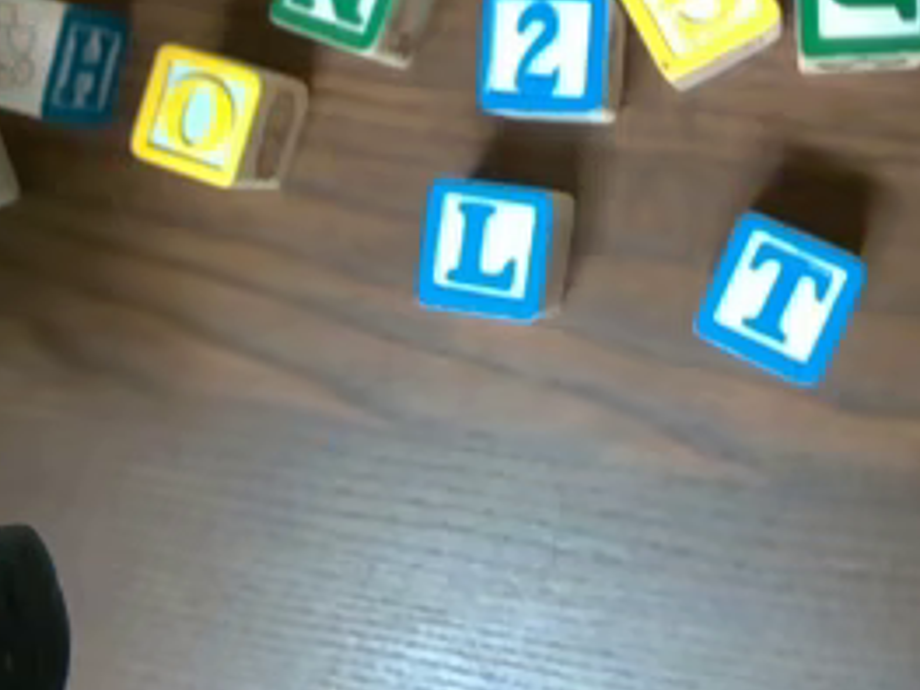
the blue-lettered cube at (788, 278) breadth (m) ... 0.030
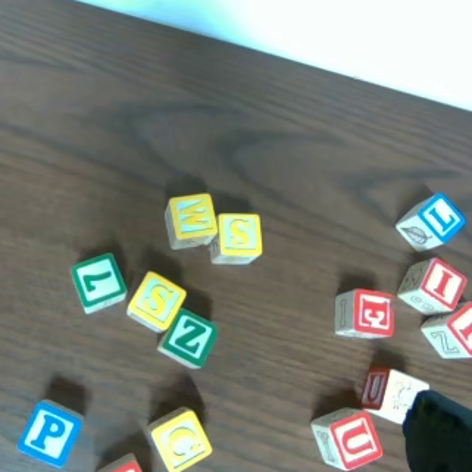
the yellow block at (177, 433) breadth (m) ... 0.029
